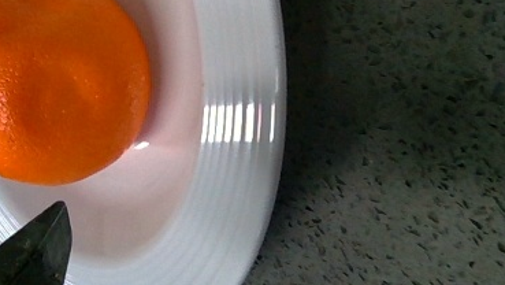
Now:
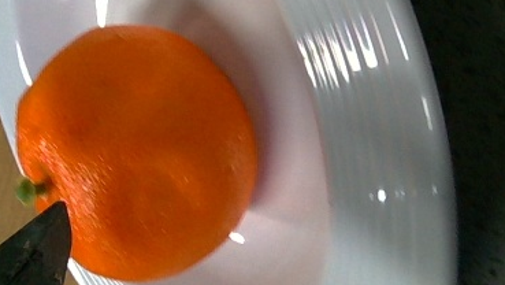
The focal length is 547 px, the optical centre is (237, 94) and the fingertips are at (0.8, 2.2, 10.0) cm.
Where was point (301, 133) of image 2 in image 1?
[188, 70]
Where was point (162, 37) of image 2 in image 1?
out of view
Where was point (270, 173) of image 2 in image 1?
[159, 105]
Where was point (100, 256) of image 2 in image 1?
[6, 144]
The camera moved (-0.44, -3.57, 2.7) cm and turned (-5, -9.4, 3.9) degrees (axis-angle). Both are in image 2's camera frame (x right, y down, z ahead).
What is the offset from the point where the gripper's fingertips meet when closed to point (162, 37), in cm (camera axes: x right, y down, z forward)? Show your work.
Same point in image 1: out of view, so can't triangulate
Estimated depth ≈ 15.0 cm
Right of the camera = (x − centre x) × depth / focal length = (162 − 237) × 15.0 / 547 = -2.1 cm
Down from the camera = (y − centre y) × depth / focal length = (37 − 94) × 15.0 / 547 = -1.6 cm
From the fingertips = (right, down, depth) − fingertips = (-2.1, -1.6, 15.0) − (0.8, 2.2, 10.0) = (-2.9, -3.8, 5.0) cm
Between the fingers? no
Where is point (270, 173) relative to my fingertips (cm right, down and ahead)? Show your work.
Same point in image 1: (159, 105)
Lens distortion: small
Without the rotation = (159, 105) rotated by (5, 9.4, -3.9) degrees = (248, 59)
Parallax in y = 59 − 173 = -114 px
Pixels from centre = 59 − 94 = -35 px
Depth = (focal length × move down − pixels from centre × move ahead) / parallax = (547 × (-3.57) − (-35) × 2.7) / (-114) = (-1952.79 − (-94.5)) / (-114) = -1858.29 / (-114) = 16.3 cm
Right of the camera = (x − centre x) × depth / focal length = (270 − 237) × 16.3 / 547 = 1.0 cm
Down from the camera = (y − centre y) × depth / focal length = (173 − 94) × 16.3 / 547 = 2.4 cm
From the fingertips = (right, down, depth) − fingertips = (1.0, 2.4, 16.3) − (0.8, 2.2, 10.0) = (0.2, 0.2, 6.3) cm
Between the fingers? no
